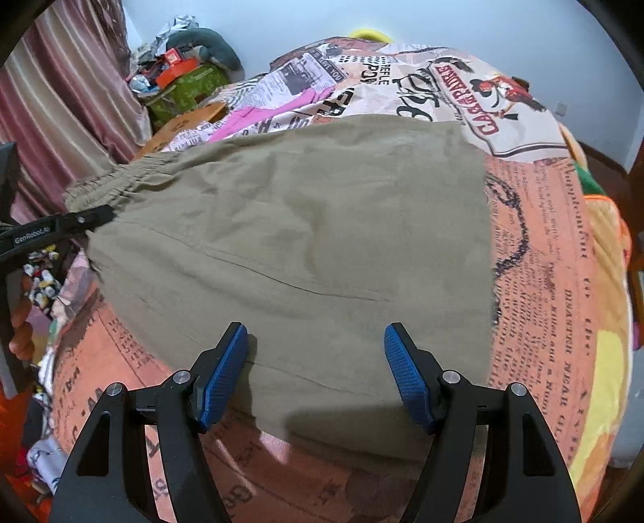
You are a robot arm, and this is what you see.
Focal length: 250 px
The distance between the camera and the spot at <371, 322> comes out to 5 inches.
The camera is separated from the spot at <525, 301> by 5 inches.
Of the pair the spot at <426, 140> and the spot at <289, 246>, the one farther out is the spot at <426, 140>.
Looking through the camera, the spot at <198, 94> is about 45 inches away.
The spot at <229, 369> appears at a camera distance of 3 inches.
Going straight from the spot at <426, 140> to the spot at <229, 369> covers 10 inches.
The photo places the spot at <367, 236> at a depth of 6 inches.
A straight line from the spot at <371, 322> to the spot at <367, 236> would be 2 inches long.
